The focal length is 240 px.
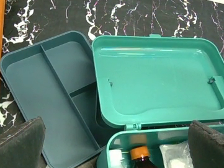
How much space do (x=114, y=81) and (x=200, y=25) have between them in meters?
0.306

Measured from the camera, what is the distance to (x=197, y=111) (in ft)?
1.110

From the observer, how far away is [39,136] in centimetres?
14.3

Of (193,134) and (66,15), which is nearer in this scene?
(193,134)

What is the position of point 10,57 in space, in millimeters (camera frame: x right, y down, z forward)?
(-170, -44, 415)

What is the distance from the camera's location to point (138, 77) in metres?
0.372

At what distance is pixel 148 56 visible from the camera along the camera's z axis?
400mm

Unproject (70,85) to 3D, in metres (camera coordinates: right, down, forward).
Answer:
(-0.071, 0.004, 0.427)

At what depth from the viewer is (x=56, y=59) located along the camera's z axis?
0.440 metres

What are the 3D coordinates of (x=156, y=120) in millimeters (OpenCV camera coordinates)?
(58, 47, 315)

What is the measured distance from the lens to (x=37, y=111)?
1.310 feet

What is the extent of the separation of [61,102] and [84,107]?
1.59 inches

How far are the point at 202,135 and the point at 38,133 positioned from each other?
0.300 ft

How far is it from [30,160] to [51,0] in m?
0.437

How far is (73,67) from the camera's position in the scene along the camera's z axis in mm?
440

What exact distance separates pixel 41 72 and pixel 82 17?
0.491 ft

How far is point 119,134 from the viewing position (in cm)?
28.9

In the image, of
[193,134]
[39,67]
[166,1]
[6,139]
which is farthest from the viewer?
[166,1]

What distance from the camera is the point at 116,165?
1.158ft

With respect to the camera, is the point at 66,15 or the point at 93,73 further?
the point at 66,15

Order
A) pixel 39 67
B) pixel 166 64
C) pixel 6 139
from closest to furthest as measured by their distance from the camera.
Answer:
pixel 6 139
pixel 166 64
pixel 39 67

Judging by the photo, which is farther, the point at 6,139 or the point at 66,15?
the point at 66,15

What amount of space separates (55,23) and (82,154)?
25.6 cm
